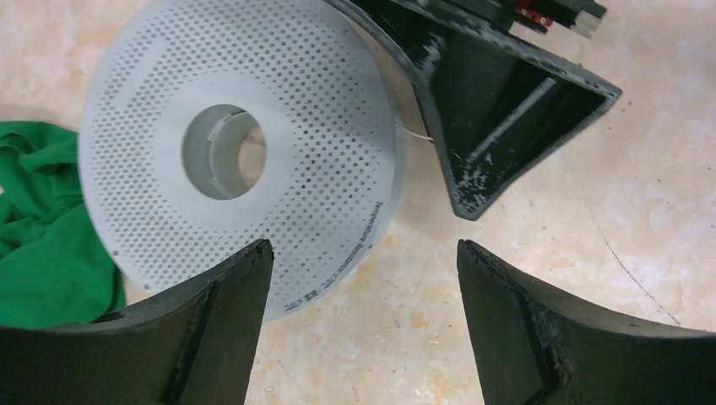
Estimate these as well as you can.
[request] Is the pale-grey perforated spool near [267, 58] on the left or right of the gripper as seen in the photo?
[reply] left
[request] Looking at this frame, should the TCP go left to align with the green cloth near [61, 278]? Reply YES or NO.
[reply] YES
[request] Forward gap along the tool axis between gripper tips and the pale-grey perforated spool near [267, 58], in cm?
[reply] approximately 11 cm
